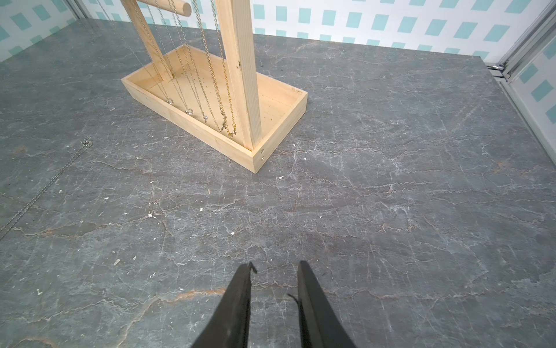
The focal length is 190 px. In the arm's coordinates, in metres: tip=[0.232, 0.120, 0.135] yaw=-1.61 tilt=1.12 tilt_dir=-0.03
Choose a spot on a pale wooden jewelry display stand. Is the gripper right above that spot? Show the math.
Pale wooden jewelry display stand: at (269, 104)
Where the gripper would land: (277, 305)
Error right in the image ≈ -0.015 m
Error up in the image ≈ 0.294 m
Image right, in the arm's axes = (cos(yaw), sin(yaw)) = (cos(-1.61), sin(-1.61)) = (-0.039, -0.999)
Image up, in the arm's axes = (-sin(yaw), cos(yaw)) = (0.999, -0.039)
Move = error right × image right + error up × image up = -0.015 × (-0.039, -0.999) + 0.294 × (0.999, -0.039) = (0.294, 0.004) m
New position = tip + move = (0.232, 0.120) + (0.294, 0.004) = (0.526, 0.124) m
Length of the move = √(0.294² + 0.004²) = 0.294 m
Lined up (within 0.02 m)? 0.294 ≥ 0.02, so no
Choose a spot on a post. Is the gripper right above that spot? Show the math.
Post: at (246, 108)
Where the gripper would land: (277, 305)
Error right in the image ≈ -0.033 m
Error up in the image ≈ 0.164 m
Image right, in the arm's axes = (cos(yaw), sin(yaw)) = (cos(-1.61), sin(-1.61)) = (-0.039, -0.999)
Image up, in the arm's axes = (-sin(yaw), cos(yaw)) = (0.999, -0.039)
Move = error right × image right + error up × image up = -0.033 × (-0.039, -0.999) + 0.164 × (0.999, -0.039) = (0.165, 0.027) m
New position = tip + move = (0.232, 0.120) + (0.165, 0.027) = (0.397, 0.147) m
Length of the move = √(0.165² + 0.027²) = 0.167 m
Lined up (within 0.02 m)? 0.167 ≥ 0.02, so no
